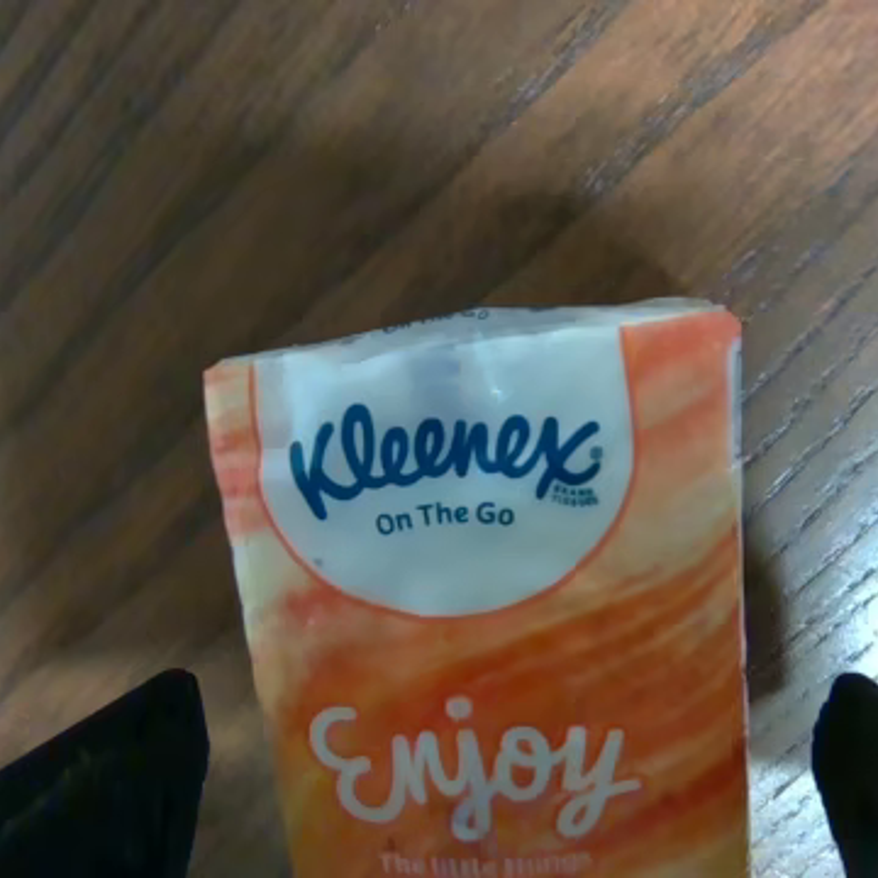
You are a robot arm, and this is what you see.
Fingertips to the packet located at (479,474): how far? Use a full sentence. Measured at the fingertips, my distance to the packet located at (479,474) is 40 mm.
